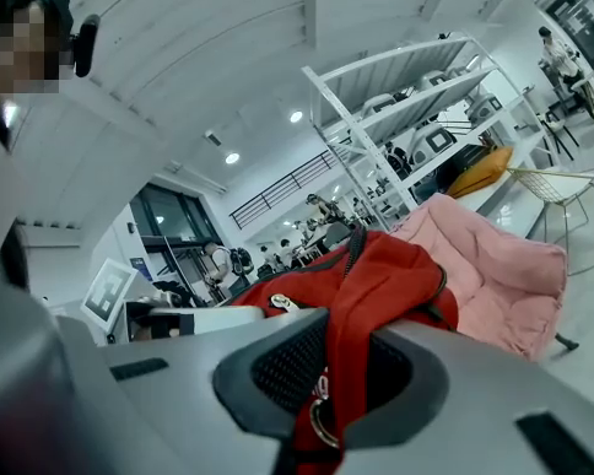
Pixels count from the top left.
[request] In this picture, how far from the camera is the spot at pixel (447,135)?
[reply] 0.96 meters
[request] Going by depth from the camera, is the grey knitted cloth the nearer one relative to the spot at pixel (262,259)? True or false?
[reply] no grey knitted cloth in view
